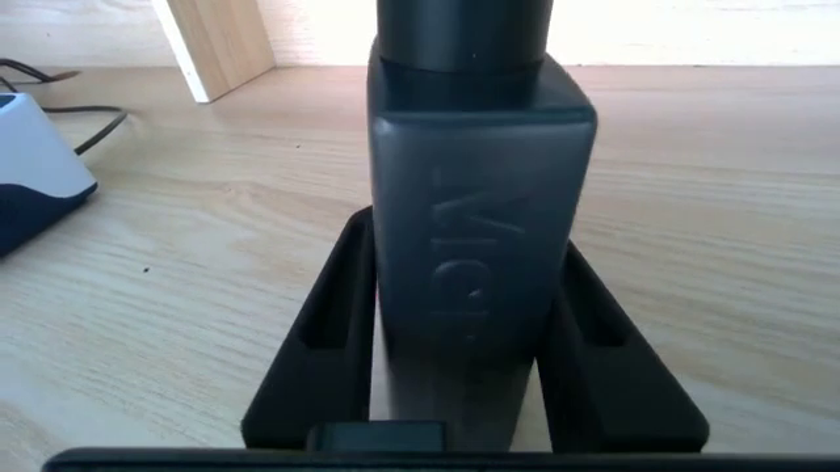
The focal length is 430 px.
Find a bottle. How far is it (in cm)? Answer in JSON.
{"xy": [482, 112], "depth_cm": 6.4}
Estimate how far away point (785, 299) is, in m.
0.15
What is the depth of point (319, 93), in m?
0.39
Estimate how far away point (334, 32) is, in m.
0.43
